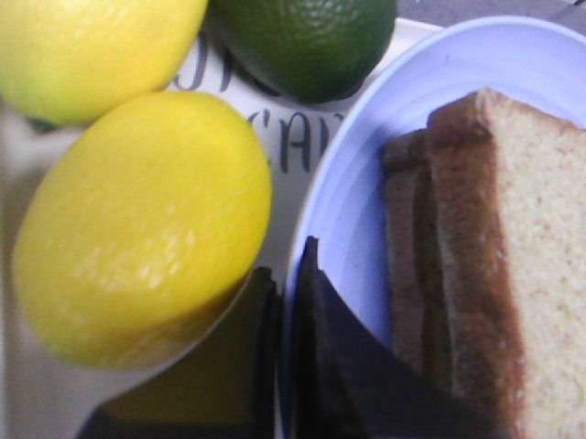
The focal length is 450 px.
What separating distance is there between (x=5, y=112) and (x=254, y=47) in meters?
0.082

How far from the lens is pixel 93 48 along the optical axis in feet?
0.372

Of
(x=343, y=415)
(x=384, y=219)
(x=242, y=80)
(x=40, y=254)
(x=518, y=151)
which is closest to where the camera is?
(x=343, y=415)

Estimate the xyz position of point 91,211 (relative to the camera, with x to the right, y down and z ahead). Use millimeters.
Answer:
(-45, 3, 100)

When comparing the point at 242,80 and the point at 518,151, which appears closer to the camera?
the point at 518,151

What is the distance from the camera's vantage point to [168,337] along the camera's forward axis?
0.107 meters

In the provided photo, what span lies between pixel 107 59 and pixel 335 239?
0.303 ft

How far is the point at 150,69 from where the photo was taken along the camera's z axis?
124 millimetres

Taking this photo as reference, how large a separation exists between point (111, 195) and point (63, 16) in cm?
4.7

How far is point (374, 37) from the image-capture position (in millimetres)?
170

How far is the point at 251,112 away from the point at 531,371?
5.42 inches

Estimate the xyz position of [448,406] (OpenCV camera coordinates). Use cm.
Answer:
(2.2, 2.9, 6.4)

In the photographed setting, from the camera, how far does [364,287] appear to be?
0.169 meters

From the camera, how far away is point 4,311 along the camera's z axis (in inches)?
4.78

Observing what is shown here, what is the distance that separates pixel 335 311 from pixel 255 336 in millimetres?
19

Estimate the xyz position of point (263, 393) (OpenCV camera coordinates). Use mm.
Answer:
(-5, 31, 73)

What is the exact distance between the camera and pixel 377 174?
174 millimetres

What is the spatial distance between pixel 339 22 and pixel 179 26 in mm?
60

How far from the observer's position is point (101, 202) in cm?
10.1

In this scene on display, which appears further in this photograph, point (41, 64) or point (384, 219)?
point (384, 219)

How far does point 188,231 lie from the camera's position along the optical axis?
0.106 m

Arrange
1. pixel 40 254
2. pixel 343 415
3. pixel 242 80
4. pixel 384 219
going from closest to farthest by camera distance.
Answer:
pixel 343 415, pixel 40 254, pixel 384 219, pixel 242 80

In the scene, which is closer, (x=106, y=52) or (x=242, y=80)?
(x=106, y=52)
